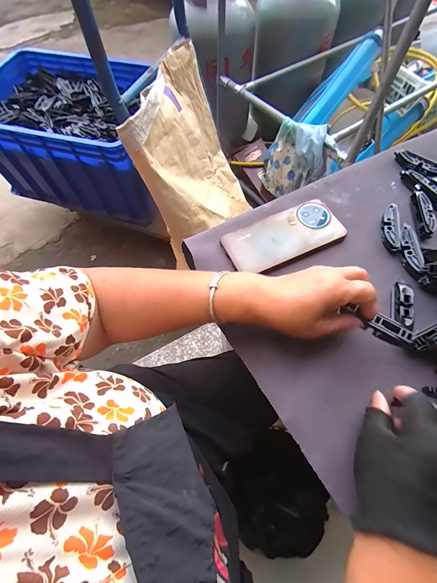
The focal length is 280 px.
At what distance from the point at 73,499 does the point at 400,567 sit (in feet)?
0.745

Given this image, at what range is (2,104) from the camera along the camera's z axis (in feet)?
3.080

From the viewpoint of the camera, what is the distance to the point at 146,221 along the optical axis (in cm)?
98.1

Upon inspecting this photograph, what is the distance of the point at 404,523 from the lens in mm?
203

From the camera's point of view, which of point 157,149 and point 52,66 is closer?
point 157,149

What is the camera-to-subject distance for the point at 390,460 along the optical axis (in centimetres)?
22.3

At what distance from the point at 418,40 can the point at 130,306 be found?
5.537 ft

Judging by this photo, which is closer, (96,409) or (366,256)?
(96,409)

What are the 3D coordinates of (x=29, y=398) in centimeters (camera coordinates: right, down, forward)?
(-13.0, 7.3, 19.1)

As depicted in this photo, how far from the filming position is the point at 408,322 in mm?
322

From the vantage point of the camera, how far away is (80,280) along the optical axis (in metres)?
0.287

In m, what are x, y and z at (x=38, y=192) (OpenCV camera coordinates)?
(-0.667, -0.366, 1.034)

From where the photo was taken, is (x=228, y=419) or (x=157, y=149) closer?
(x=228, y=419)

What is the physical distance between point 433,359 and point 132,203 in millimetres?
890

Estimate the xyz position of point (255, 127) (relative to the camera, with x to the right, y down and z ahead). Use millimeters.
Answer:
(174, -780, 1334)

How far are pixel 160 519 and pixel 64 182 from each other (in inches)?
40.86

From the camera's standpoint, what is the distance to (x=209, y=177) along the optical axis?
0.845m

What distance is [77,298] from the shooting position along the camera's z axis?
268 mm

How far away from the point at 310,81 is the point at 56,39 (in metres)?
1.854

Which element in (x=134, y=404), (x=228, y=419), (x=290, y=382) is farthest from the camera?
(x=228, y=419)

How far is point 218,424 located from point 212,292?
0.244 metres

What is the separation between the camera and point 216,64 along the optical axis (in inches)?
38.45

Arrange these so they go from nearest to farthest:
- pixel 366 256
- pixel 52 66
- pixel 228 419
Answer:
pixel 366 256 → pixel 228 419 → pixel 52 66
